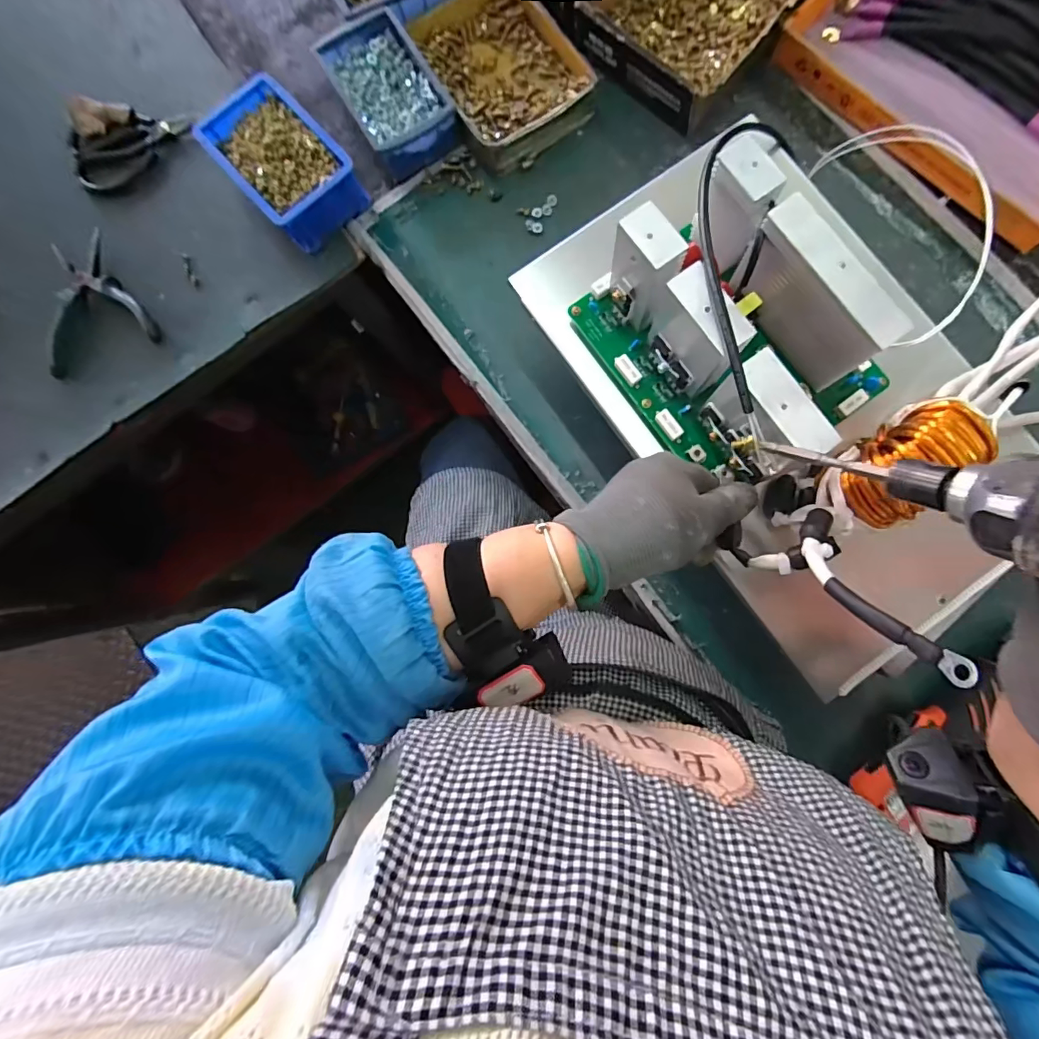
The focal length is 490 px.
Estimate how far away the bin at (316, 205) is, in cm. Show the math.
Opposite edges: (228, 98), (343, 227)
Actual size parallel to the image plane ≈ 18.1 cm
Size in pixels = √((343 - 228)² + (227 - 98)²) = 173 px
Distance from the camera = focal length × actual size / size in pixels = 490 × 18.1 / 173 = 51.3 cm
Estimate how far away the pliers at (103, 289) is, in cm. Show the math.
Opposite edges: (97, 229), (60, 380)
Actual size parallel to the image plane ≈ 16.5 cm
Size in pixels = √((97 - 60)² + (380 - 229)²) = 155 px
Distance from the camera = focal length × actual size / size in pixels = 490 × 16.5 / 155 = 52.2 cm
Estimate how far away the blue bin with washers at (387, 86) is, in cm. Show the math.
Opposite edges: (350, 23), (434, 163)
Actual size parallel to the image plane ≈ 17.3 cm
Size in pixels = √((434 - 350)² + (163 - 23)²) = 163 px
Distance from the camera = focal length × actual size / size in pixels = 490 × 17.3 / 163 = 52.0 cm
